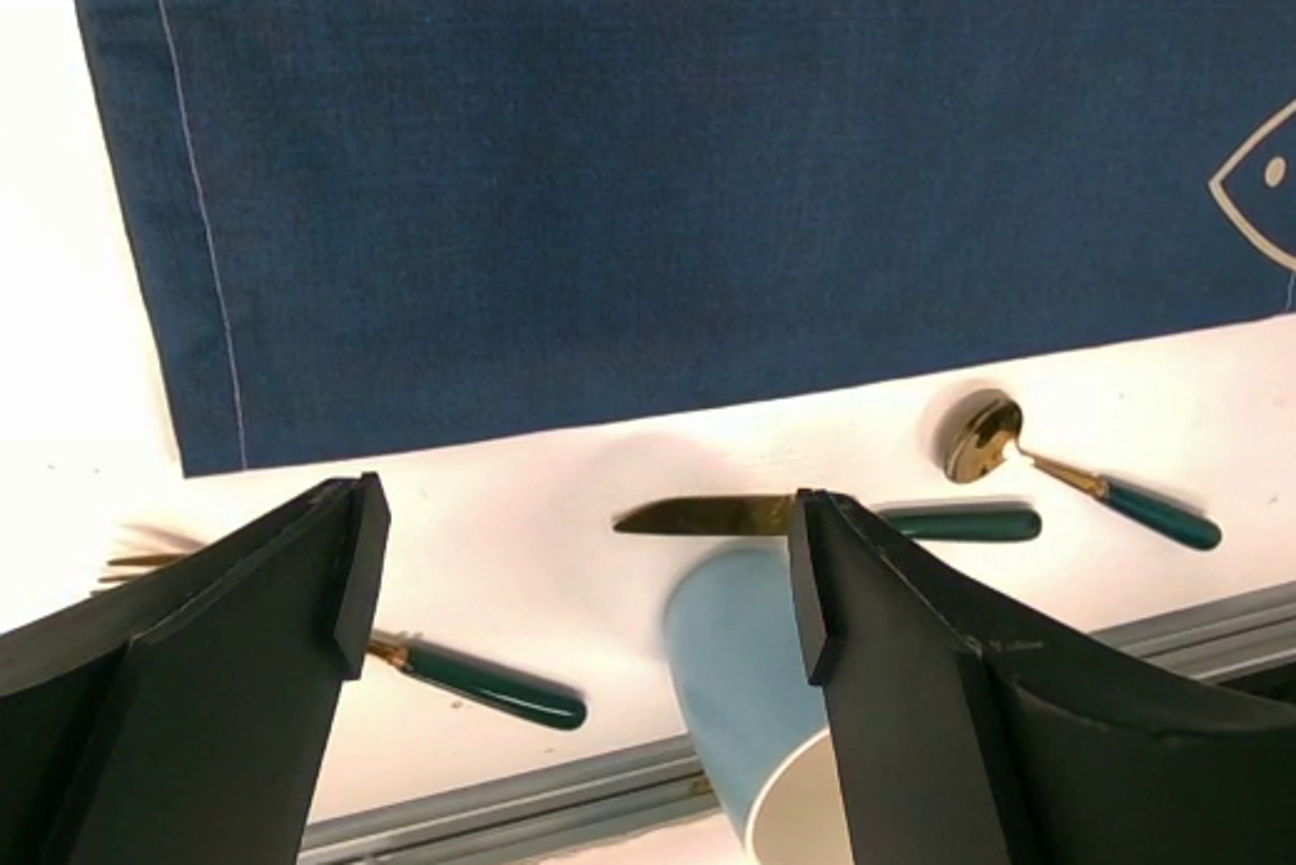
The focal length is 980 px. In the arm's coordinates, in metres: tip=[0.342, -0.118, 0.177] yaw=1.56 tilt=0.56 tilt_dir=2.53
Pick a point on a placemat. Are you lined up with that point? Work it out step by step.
Placemat: pixel (699, 115)
Spot straight below the gripper: (420, 237)
Offset right in the picture: about 0.087 m
Offset up in the picture: about 0.031 m
Picture right, in the arm's axes = (cos(yaw), sin(yaw)) = (cos(1.56), sin(1.56)) = (0.011, 1.000)
Picture up, in the arm's axes = (-sin(yaw), cos(yaw)) = (-1.000, 0.011)
Move = offset right * picture right + offset up * picture up = 0.087 * (0.011, 1.000) + 0.031 * (-1.000, 0.011) = (-0.030, 0.087) m
Target = tip + move = (0.342, -0.118) + (-0.030, 0.087) = (0.312, -0.031) m
Distance to move = sqrt((-0.030)^2 + 0.087^2) = 0.092 m
Lined up (within 0.02 m)? 0.092 >= 0.02, so no
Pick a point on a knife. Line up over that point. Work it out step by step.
Knife: pixel (706, 514)
Spot straight below the gripper: (420, 237)
Offset right in the picture: about 0.098 m
Offset up in the picture: about -0.117 m
Picture right, in the arm's axes = (cos(yaw), sin(yaw)) = (cos(1.56), sin(1.56)) = (0.011, 1.000)
Picture up, in the arm's axes = (-sin(yaw), cos(yaw)) = (-1.000, 0.011)
Move = offset right * picture right + offset up * picture up = 0.098 * (0.011, 1.000) + (-0.117) * (-1.000, 0.011) = (0.118, 0.097) m
Target = tip + move = (0.342, -0.118) + (0.118, 0.097) = (0.460, -0.021) m
Distance to move = sqrt(0.118^2 + 0.097^2) = 0.153 m
Lined up already (within 0.02 m)? 0.153 >= 0.02, so no
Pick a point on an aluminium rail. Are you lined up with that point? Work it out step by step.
Aluminium rail: pixel (571, 786)
Spot straight below the gripper: (420, 237)
Offset right in the picture: about 0.046 m
Offset up in the picture: about -0.249 m
Picture right, in the arm's axes = (cos(yaw), sin(yaw)) = (cos(1.56), sin(1.56)) = (0.011, 1.000)
Picture up, in the arm's axes = (-sin(yaw), cos(yaw)) = (-1.000, 0.011)
Move = offset right * picture right + offset up * picture up = 0.046 * (0.011, 1.000) + (-0.249) * (-1.000, 0.011) = (0.250, 0.043) m
Target = tip + move = (0.342, -0.118) + (0.250, 0.043) = (0.592, -0.075) m
Distance to move = sqrt(0.250^2 + 0.043^2) = 0.254 m
Lined up (within 0.02 m)? 0.254 >= 0.02, so no
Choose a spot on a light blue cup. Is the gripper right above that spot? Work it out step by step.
Light blue cup: pixel (781, 704)
Spot straight below the gripper: (420, 237)
Offset right in the picture: about 0.093 m
Offset up in the picture: about -0.143 m
Picture right, in the arm's axes = (cos(yaw), sin(yaw)) = (cos(1.56), sin(1.56)) = (0.011, 1.000)
Picture up, in the arm's axes = (-sin(yaw), cos(yaw)) = (-1.000, 0.011)
Move = offset right * picture right + offset up * picture up = 0.093 * (0.011, 1.000) + (-0.143) * (-1.000, 0.011) = (0.144, 0.091) m
Target = tip + move = (0.342, -0.118) + (0.144, 0.091) = (0.486, -0.027) m
Distance to move = sqrt(0.144^2 + 0.091^2) = 0.170 m
Lined up (within 0.02 m)? 0.170 >= 0.02, so no
